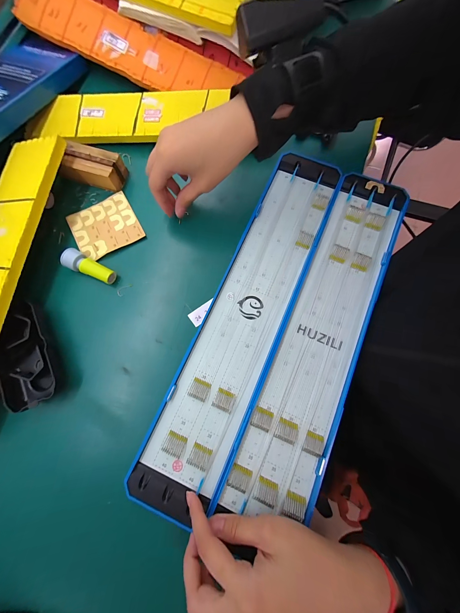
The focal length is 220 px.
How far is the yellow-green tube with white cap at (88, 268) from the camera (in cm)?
27.2
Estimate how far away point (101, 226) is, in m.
0.294
